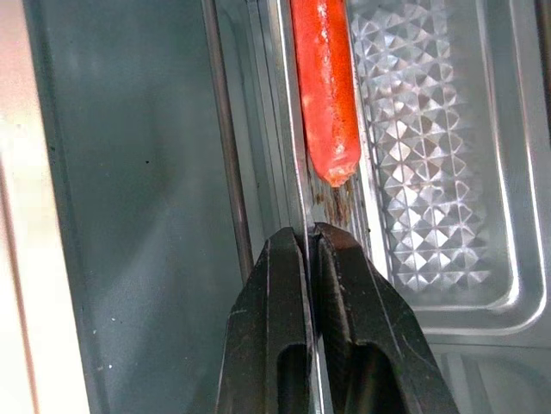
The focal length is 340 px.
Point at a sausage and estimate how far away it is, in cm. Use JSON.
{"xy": [320, 28], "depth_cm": 9.3}
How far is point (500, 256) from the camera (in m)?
0.204
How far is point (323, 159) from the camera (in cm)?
9.4
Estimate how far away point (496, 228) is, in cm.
20.3
